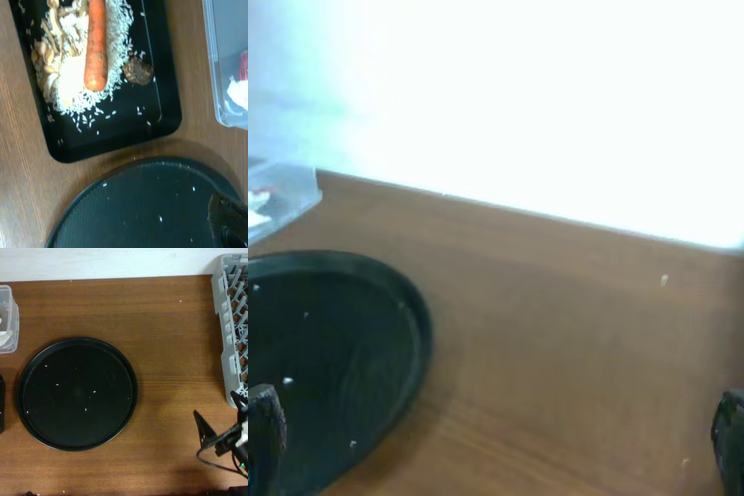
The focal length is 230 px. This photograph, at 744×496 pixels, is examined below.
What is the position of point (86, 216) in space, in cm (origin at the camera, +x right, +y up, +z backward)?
(-5.7, -13.9, -34.4)

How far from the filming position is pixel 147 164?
363mm

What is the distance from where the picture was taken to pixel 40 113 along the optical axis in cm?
29.0

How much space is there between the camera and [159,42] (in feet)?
1.088

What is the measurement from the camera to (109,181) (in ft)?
1.136

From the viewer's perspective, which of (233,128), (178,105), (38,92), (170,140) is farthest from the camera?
(233,128)

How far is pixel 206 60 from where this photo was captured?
37.8 cm

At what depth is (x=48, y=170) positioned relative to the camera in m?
0.317

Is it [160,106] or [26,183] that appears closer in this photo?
[26,183]

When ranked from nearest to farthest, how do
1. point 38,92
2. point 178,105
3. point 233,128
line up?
point 38,92 → point 178,105 → point 233,128

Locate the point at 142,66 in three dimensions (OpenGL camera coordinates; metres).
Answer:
(0.025, 0.083, -0.334)

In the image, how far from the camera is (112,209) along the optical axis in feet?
1.170

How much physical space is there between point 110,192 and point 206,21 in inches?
11.69

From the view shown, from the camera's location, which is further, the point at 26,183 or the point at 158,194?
the point at 158,194

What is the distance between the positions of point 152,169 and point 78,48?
21.1cm

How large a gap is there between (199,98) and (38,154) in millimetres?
263

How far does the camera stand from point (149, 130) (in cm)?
35.4

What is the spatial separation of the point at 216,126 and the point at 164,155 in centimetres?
10.4

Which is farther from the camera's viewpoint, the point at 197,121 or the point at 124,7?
the point at 197,121

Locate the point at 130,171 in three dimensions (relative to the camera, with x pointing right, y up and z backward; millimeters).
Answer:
(9, -72, -356)

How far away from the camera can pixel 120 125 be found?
0.342m

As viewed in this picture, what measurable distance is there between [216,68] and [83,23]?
0.216 meters

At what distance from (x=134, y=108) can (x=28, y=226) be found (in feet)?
0.757
